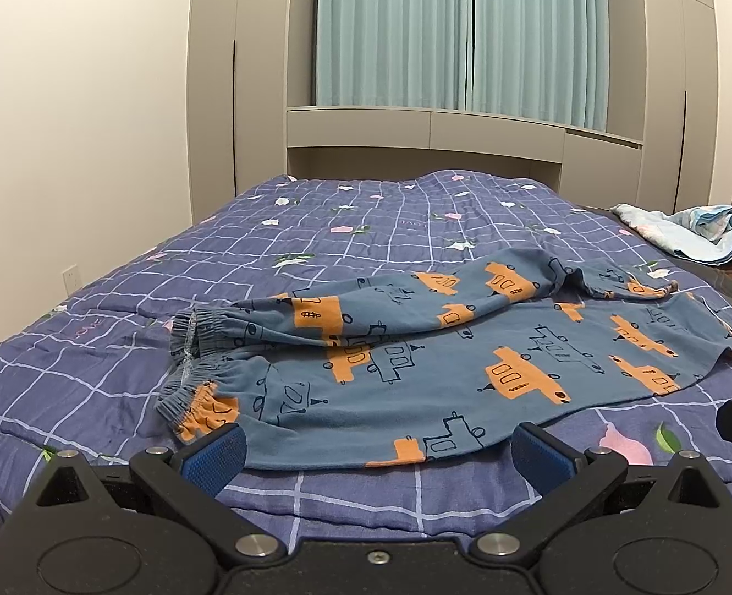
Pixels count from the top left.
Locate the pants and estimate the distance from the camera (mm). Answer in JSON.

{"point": [429, 365], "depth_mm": 339}

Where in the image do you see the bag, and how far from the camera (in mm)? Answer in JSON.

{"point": null, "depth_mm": null}

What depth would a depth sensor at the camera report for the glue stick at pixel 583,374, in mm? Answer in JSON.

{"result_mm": null}

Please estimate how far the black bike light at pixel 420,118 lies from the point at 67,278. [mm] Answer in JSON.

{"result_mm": null}

